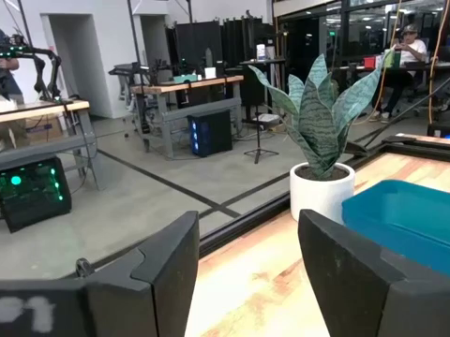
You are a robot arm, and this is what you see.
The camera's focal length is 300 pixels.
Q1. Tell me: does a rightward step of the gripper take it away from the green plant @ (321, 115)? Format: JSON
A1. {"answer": false}

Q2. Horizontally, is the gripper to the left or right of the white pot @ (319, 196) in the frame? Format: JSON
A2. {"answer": "left"}

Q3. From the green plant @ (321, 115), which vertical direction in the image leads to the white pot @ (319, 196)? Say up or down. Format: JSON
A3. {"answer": "down"}

